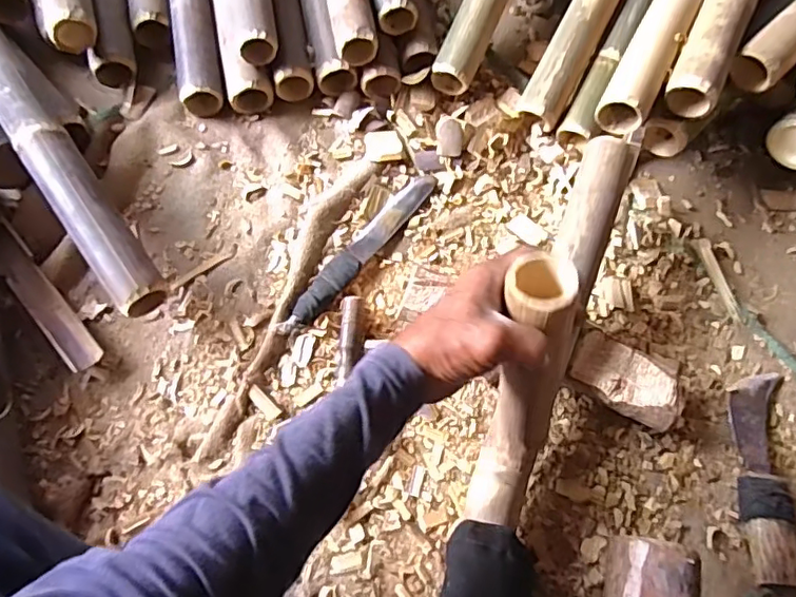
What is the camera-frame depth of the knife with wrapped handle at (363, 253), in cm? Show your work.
Edges: (429, 175), (283, 334)
Physical size across the line of sight ≈ 26.9 cm
Size in the image = √((429 - 283)² + (334 - 175)²) = 216 px
Focal length ≈ 590 px
Depth = focal length × physical size / size in the image = 590 × 26.9 / 216 = 73.5 cm
